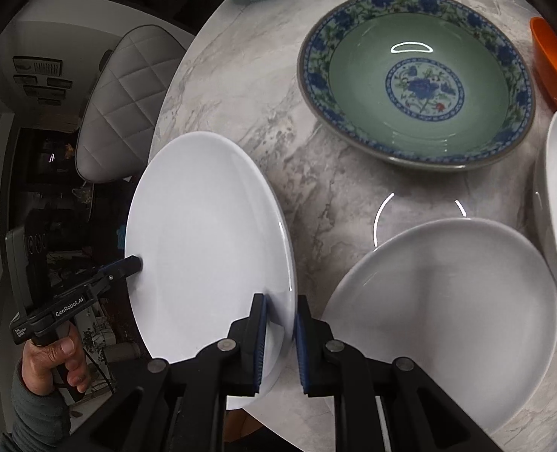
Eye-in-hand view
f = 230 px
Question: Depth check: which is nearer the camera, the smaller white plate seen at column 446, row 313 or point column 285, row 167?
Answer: smaller white plate seen at column 446, row 313

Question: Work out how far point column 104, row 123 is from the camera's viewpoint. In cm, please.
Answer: 43.0

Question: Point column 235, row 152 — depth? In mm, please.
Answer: 130

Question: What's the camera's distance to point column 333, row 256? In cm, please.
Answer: 15.8

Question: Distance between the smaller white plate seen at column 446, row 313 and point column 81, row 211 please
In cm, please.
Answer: 352.7

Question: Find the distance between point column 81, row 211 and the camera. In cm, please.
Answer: 228.2

